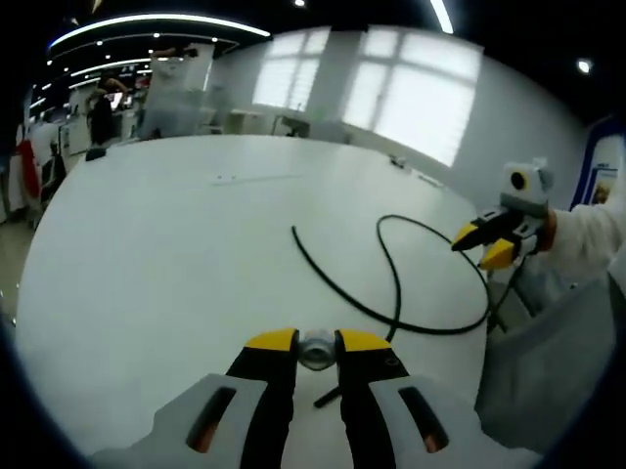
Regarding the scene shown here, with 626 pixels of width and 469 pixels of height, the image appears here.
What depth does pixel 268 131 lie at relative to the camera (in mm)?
3096

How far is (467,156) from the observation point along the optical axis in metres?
1.702

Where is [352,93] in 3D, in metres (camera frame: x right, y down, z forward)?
(0.483, -1.915, 2.270)

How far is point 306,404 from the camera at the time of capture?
12.4 centimetres

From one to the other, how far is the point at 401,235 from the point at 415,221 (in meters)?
0.131

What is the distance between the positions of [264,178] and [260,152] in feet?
0.899

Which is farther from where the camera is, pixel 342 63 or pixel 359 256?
pixel 342 63

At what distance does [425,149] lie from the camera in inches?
77.87

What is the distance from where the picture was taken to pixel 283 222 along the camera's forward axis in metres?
0.341

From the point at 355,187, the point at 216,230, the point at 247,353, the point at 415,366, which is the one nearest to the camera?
the point at 247,353

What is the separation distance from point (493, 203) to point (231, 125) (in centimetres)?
355.6

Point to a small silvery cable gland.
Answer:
(315, 350)

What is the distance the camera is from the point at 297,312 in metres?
0.203

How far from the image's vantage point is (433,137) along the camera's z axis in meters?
1.875

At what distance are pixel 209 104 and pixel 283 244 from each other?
5621mm

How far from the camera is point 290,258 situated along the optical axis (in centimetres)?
27.2

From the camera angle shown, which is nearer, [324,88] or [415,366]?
[415,366]

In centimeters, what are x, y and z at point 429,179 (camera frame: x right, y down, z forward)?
(92.0, -46.2, 146.0)
